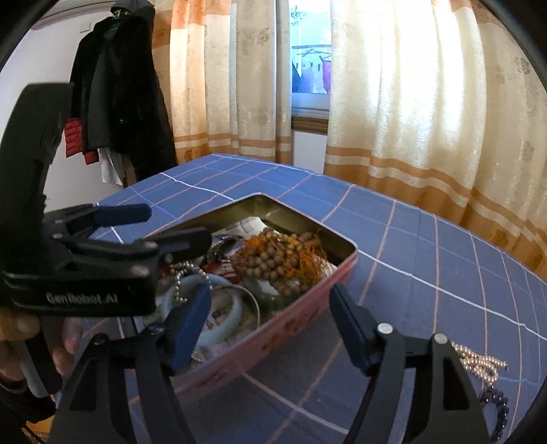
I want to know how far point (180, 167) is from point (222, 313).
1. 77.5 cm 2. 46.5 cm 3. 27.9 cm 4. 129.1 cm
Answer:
2
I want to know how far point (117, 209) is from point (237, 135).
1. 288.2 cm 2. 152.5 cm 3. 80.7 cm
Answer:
3
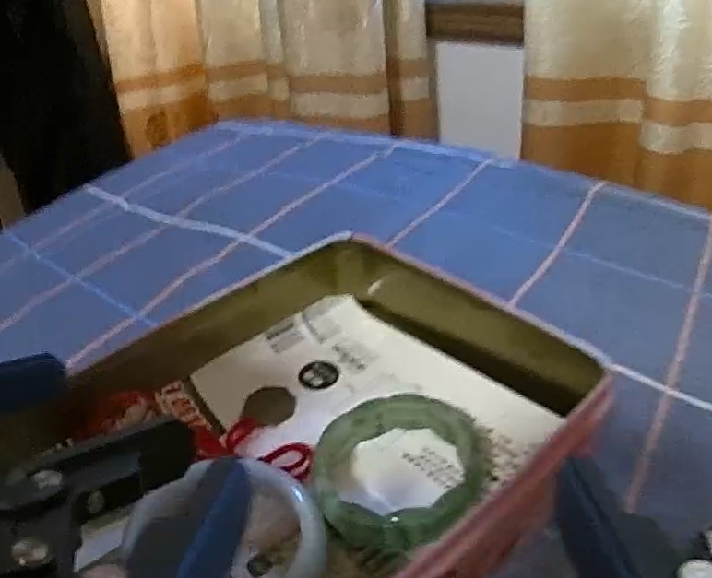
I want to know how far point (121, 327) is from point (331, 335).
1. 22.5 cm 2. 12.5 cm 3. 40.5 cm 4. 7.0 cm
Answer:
2
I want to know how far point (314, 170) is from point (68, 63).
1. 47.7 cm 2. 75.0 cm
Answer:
2
